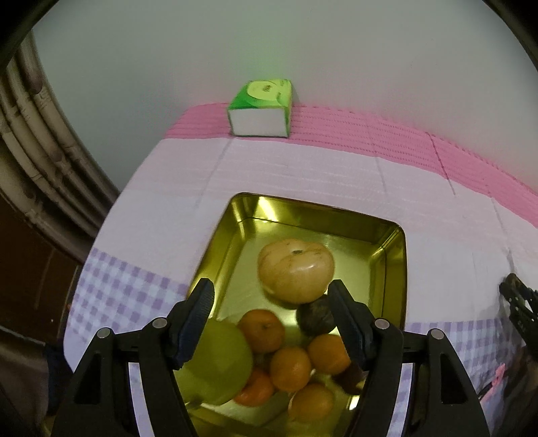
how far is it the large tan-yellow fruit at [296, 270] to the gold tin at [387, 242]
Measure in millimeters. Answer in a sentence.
The real-world distance between the large tan-yellow fruit at [296, 270] and the gold tin at [387, 242] is approximately 118 millimeters.

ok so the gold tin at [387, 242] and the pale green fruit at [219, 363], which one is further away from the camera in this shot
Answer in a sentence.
In terms of distance to the camera, between the gold tin at [387, 242] and the pale green fruit at [219, 363] the larger belongs to the gold tin.

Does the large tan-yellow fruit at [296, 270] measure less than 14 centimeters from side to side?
Yes

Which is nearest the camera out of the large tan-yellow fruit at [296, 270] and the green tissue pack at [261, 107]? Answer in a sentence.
Of the large tan-yellow fruit at [296, 270] and the green tissue pack at [261, 107], the camera is closer to the large tan-yellow fruit.

